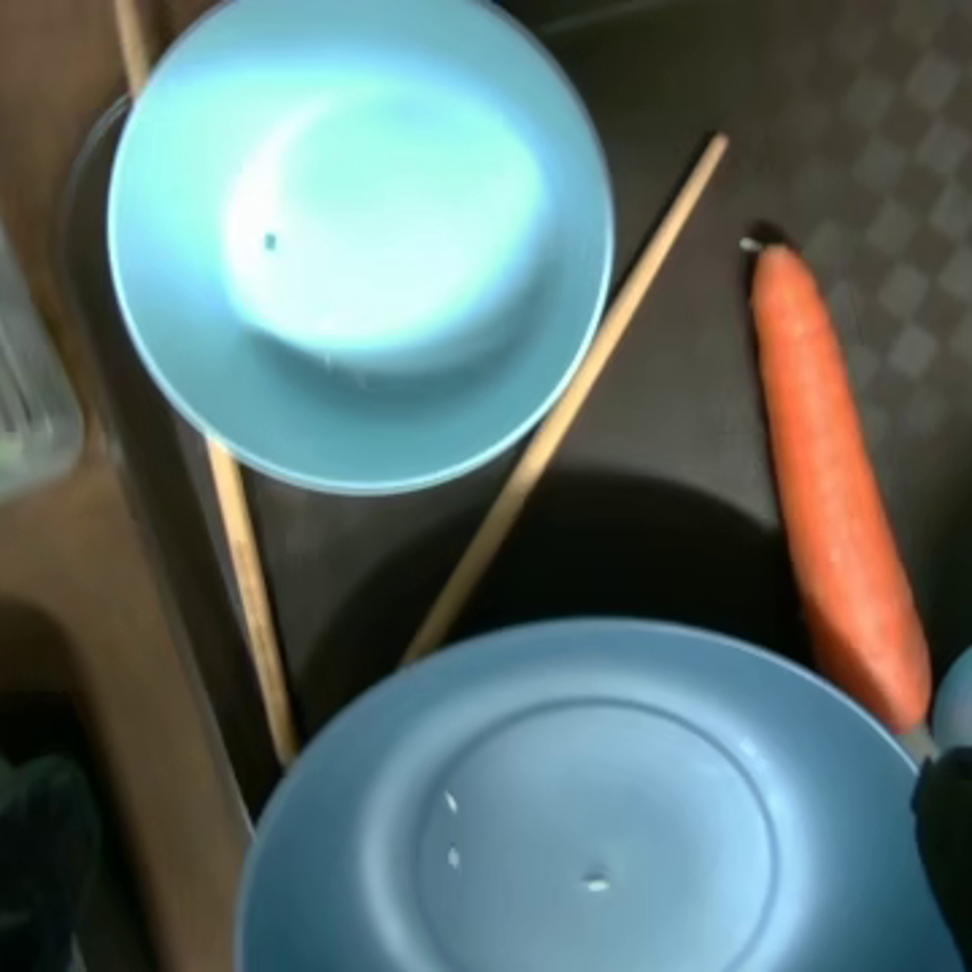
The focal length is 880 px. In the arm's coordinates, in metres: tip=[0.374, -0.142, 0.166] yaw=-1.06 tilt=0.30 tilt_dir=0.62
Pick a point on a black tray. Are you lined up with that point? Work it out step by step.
Black tray: pixel (954, 130)
Where the gripper would land: (524, 515)
Offset right in the picture ≈ 0.116 m
Offset up in the picture ≈ 0.109 m
Picture right, in the arm's axes = (cos(yaw), sin(yaw)) = (cos(-1.06), sin(-1.06)) = (0.489, -0.872)
Picture up, in the arm's axes = (-sin(yaw), cos(yaw)) = (0.872, 0.489)
Move = offset right × picture right + offset up × picture up = 0.116 × (0.489, -0.872) + 0.109 × (0.872, 0.489) = (0.152, -0.048) m
Goal = tip + move = (0.374, -0.142) + (0.152, -0.048) = (0.526, -0.190) m
Distance to move = √(0.152² + (-0.048)²) = 0.159 m
Lined up (within 0.02 m)? 0.159 ≥ 0.02, so no
